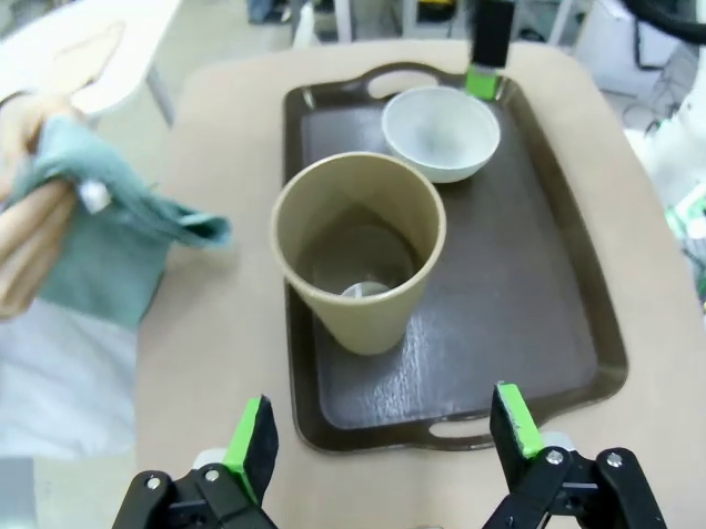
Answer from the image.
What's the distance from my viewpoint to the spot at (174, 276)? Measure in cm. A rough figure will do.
37 centimetres
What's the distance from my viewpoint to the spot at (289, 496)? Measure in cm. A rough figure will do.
28 centimetres
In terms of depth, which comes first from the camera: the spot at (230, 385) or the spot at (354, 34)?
the spot at (230, 385)
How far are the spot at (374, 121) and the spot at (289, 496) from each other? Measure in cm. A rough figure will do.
40 centimetres
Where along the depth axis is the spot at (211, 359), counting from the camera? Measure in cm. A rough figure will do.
33 centimetres
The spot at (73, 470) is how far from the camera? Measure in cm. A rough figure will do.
103 centimetres
